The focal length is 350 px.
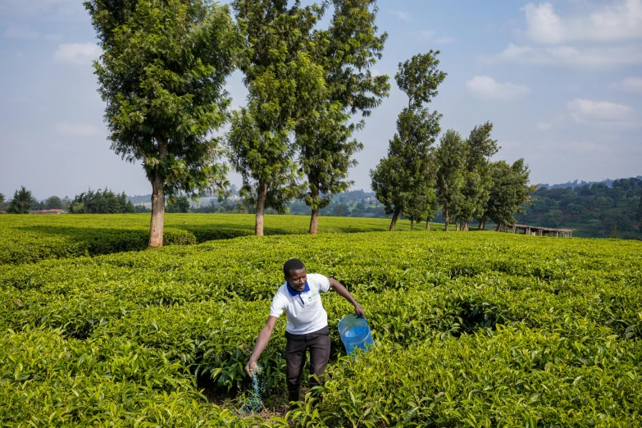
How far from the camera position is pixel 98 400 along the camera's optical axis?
323 centimetres

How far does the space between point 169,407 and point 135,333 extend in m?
2.07

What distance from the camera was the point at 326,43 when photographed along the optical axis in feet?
68.9

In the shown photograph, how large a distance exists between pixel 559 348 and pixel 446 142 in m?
30.6

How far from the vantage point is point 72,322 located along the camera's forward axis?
554 centimetres

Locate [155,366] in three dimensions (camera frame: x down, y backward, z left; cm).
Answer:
(179, -414, 194)

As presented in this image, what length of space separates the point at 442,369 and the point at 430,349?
0.53 metres

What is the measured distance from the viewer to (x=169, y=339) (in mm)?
4738

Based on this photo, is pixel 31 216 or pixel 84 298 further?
pixel 31 216

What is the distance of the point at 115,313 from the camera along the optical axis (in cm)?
574

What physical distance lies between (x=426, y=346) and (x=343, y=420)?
1.58 metres

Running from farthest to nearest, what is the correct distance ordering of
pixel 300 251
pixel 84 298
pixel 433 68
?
pixel 433 68, pixel 300 251, pixel 84 298

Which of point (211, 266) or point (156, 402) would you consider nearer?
point (156, 402)

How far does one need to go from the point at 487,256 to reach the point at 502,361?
6903 millimetres

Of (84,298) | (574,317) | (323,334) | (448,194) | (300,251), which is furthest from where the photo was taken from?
(448,194)

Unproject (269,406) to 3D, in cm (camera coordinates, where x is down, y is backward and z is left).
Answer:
(254, -468, 68)

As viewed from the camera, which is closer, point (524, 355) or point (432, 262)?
point (524, 355)

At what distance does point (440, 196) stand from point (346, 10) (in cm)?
1848

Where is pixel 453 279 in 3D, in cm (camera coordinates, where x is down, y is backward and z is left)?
(159, -863, -322)

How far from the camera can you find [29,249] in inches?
506

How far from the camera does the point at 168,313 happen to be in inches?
214

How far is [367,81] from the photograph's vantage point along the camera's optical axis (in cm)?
2294

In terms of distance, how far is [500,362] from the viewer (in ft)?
12.3
